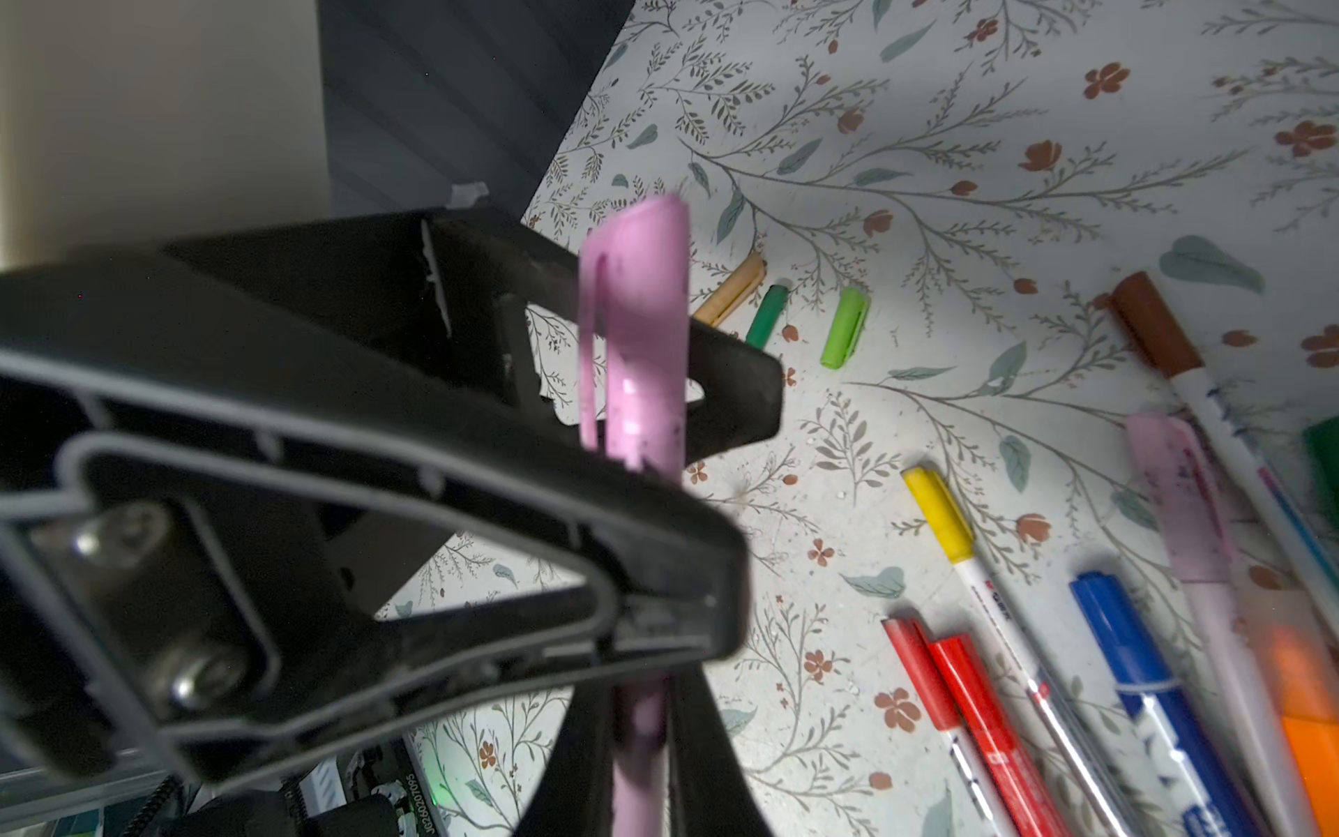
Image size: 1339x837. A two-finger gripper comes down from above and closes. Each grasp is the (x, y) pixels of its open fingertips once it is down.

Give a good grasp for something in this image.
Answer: [[819, 317], [884, 318]]

